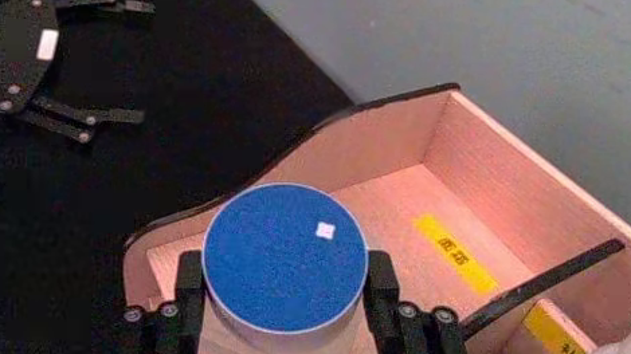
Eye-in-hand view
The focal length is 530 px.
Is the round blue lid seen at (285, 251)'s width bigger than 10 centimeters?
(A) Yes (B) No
B
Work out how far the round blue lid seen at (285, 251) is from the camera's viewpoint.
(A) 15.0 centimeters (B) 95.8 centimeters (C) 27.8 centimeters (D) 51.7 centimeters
A
